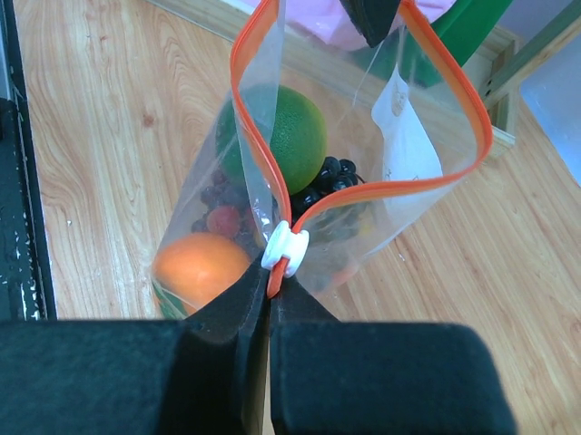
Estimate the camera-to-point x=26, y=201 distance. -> Around 33.3 cm
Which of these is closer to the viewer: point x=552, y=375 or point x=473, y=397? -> Point x=473, y=397
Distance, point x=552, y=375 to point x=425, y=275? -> Around 18.1 cm
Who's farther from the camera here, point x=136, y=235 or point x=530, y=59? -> Point x=530, y=59
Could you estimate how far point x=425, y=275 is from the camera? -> Around 40.8 cm
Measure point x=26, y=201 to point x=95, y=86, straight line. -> Around 15.2 cm
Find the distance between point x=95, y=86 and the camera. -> Around 39.8 cm
